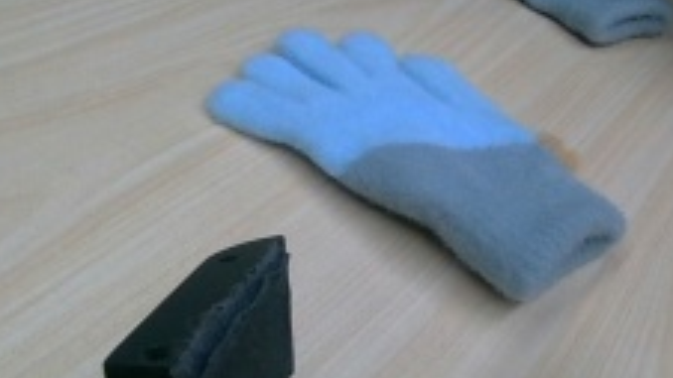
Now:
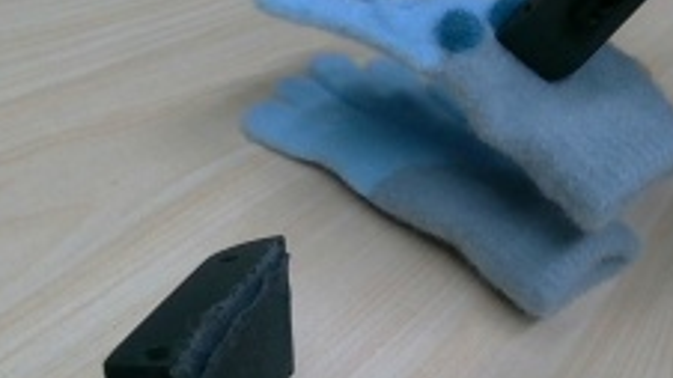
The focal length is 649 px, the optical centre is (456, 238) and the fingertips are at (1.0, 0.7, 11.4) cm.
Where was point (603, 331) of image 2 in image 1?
[587, 315]
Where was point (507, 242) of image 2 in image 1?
[486, 224]
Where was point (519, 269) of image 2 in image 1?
[498, 251]
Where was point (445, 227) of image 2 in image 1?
[419, 209]
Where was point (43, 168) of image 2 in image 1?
out of view
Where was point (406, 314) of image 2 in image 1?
[380, 300]
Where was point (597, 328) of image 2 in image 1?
[581, 312]
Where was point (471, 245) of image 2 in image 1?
[448, 227]
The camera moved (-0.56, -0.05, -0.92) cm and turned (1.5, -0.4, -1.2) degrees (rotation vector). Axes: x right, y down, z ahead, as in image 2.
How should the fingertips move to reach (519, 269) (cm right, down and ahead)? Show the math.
Same point in image 1: (498, 251)
Lens distortion: small
Without the rotation = (498, 251) rotated by (-1.5, 0.4, 1.2) degrees = (502, 269)
Parallax in x = 502 - 519 = -17 px
Pixels from centre = 502 - 456 = 46 px
Depth = (focal length × move right - pixels from centre × move ahead) / parallax = (649 × (-0.56) - 46 × (-0.92)) / (-17) = (-363.44 - (-42.32)) / (-17) = -321.12 / (-17) = 18.9 cm
Right of the camera = (x - centre x) × depth / focal length = (519 - 456) × 18.9 / 649 = 1.8 cm
Down from the camera = (y - centre y) × depth / focal length = (269 - 238) × 18.9 / 649 = 0.9 cm
From the fingertips = (right, down, depth) - fingertips = (1.8, 0.9, 18.9) - (1.0, 0.7, 11.4) = (0.8, 0.2, 7.5) cm
Would the fingertips close on that exact spot? no
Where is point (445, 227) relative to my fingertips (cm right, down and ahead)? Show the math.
Same point in image 1: (419, 209)
Lens distortion: small
Without the rotation = (419, 209) rotated by (-1.5, 0.4, 1.2) degrees = (424, 225)
Parallax in x = 424 - 445 = -21 px
Pixels from centre = 424 - 456 = -32 px
Depth = (focal length × move right - pixels from centre × move ahead) / parallax = (649 × (-0.56) - (-32) × (-0.92)) / (-21) = (-363.44 - 29.44) / (-21) = -392.88 / (-21) = 18.7 cm
Right of the camera = (x - centre x) × depth / focal length = (445 - 456) × 18.7 / 649 = -0.3 cm
Down from the camera = (y - centre y) × depth / focal length = (227 - 238) × 18.7 / 649 = -0.3 cm
From the fingertips = (right, down, depth) - fingertips = (-0.3, -0.3, 18.7) - (1.0, 0.7, 11.4) = (-1.3, -1.0, 7.3) cm
Would the fingertips close on that exact spot? no
